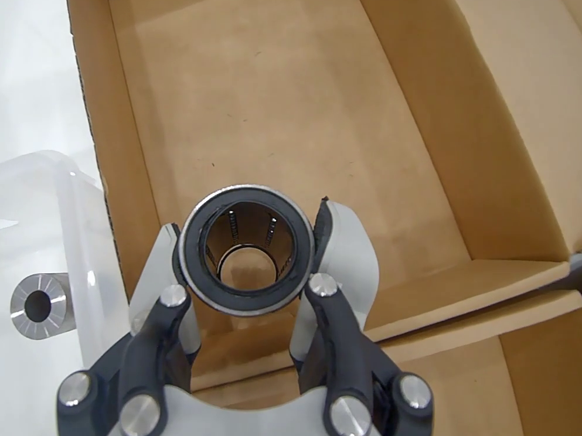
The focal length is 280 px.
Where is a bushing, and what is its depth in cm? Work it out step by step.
Location: (40, 306)
Edges: (36, 273), (45, 338)
Span in pixels = √((45 - 36)² + (338 - 273)²) = 66 px
Physical span ≈ 3.7 cm
Depth = focal length × physical span / span in pixels = 280 × 3.7 / 66 = 15.7 cm
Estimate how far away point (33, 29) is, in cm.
24.2
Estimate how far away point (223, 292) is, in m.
0.104
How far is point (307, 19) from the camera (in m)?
0.213
